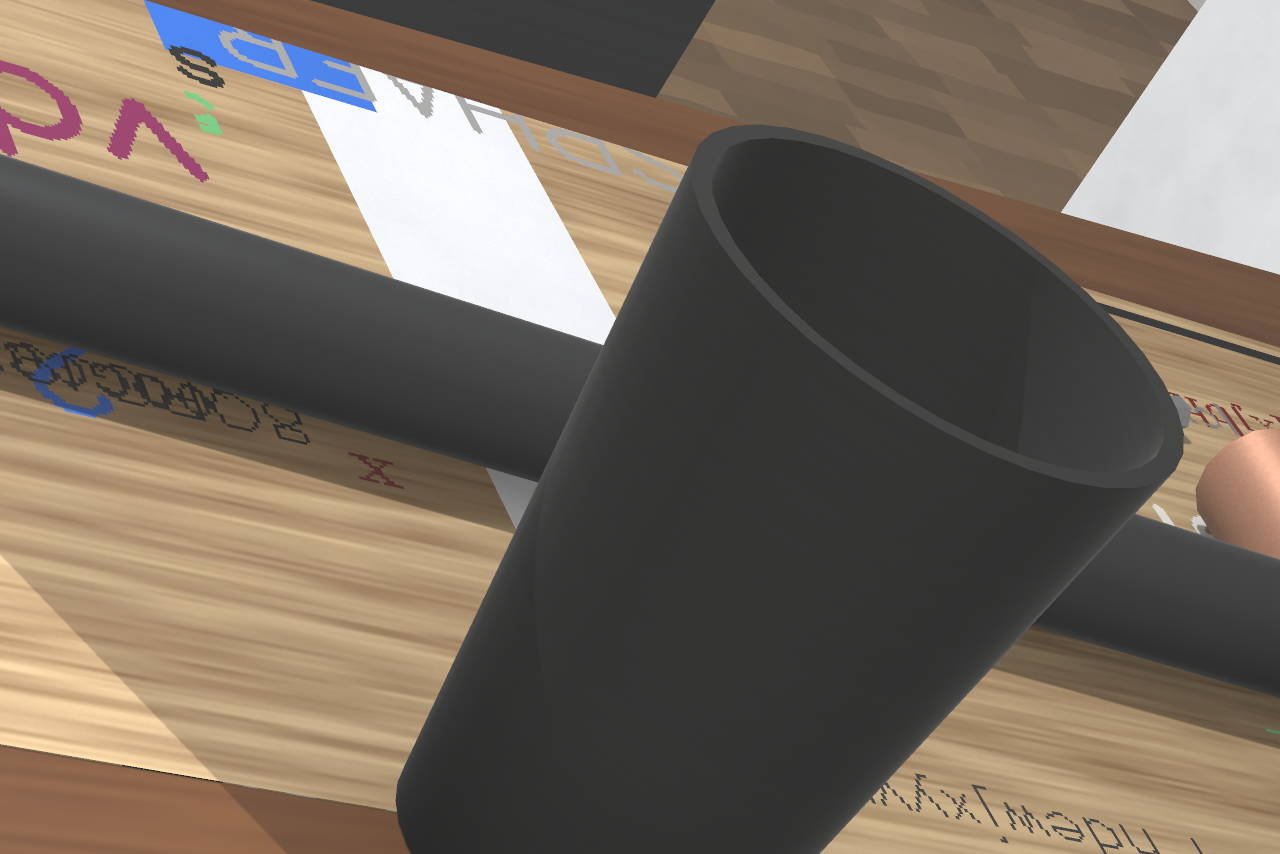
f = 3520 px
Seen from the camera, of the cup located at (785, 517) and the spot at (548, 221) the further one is the spot at (548, 221).
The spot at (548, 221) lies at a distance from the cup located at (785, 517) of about 24.5 centimeters.
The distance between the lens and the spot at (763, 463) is 42.8 centimeters.
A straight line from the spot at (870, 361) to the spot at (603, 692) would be 6.9 centimeters long.
